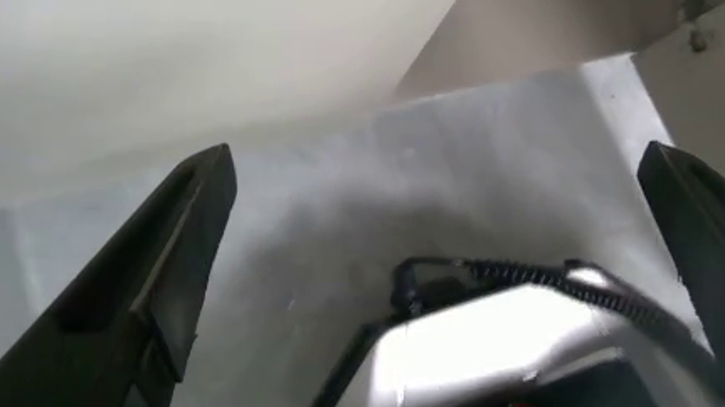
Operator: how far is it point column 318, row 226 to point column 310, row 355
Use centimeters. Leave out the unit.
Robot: 17.1
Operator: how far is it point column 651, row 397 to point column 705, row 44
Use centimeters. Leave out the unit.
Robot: 41.4
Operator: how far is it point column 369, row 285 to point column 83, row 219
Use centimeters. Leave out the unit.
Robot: 37.0
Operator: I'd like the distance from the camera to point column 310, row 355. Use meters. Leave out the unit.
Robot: 0.730
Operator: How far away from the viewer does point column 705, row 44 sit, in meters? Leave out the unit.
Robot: 0.617
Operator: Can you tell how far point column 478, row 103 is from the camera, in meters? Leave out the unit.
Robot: 0.802
